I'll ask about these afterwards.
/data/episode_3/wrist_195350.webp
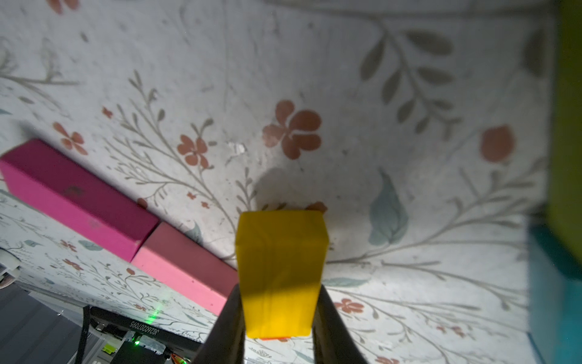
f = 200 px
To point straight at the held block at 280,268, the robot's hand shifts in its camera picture up.
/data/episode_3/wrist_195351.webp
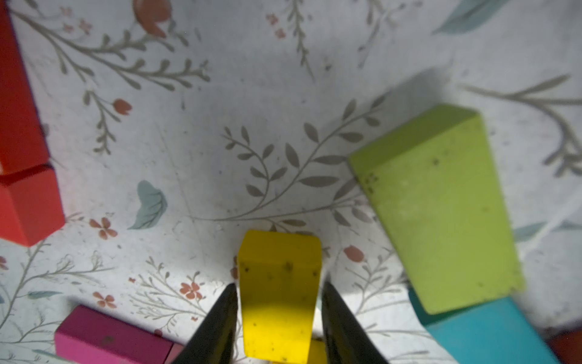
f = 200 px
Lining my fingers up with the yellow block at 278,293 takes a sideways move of 0.2 cm to the left.
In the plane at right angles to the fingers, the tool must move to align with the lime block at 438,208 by 4.2 cm to the right and 5.6 cm up.
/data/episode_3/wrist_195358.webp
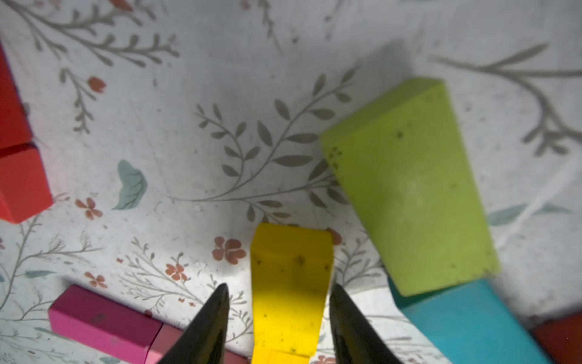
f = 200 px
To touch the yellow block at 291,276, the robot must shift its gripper 0.3 cm to the right, 2.5 cm up and 1.1 cm back.
